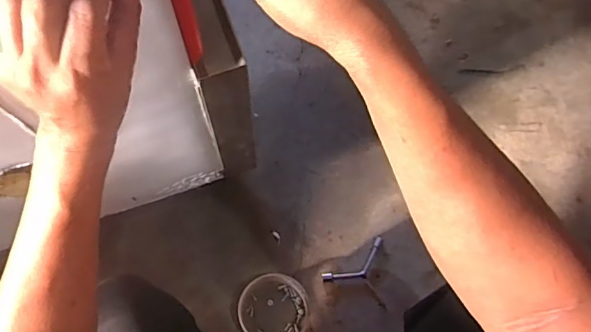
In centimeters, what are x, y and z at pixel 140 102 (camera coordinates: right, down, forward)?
(-16.2, -6.5, 49.5)

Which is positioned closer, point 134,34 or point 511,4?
point 134,34

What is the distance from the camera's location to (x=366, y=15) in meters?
0.294

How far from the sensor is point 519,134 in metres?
0.995

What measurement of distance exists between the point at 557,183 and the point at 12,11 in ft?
3.123

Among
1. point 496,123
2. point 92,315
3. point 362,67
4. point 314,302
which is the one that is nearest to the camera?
point 362,67

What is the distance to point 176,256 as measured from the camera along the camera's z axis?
2.919 ft

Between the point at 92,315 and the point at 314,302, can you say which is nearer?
the point at 92,315

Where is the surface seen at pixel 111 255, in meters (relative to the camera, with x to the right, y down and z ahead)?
(-0.342, 0.165, 0.869)

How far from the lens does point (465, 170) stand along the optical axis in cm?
32.5

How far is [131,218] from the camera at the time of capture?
892mm

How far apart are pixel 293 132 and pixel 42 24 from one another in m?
0.724

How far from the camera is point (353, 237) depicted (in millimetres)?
902

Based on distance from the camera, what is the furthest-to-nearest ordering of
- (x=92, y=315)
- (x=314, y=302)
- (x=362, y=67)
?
(x=314, y=302), (x=92, y=315), (x=362, y=67)

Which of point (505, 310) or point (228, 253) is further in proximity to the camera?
point (228, 253)

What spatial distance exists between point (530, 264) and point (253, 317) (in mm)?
594

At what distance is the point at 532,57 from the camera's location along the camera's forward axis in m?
1.069

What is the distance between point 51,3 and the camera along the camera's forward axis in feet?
0.926

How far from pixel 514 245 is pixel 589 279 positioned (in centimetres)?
5.6

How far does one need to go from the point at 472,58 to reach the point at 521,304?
783mm

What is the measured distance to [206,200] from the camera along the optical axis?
910mm

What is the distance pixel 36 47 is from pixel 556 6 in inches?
43.73

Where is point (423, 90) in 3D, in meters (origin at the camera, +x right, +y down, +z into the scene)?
(0.078, -0.047, 0.310)
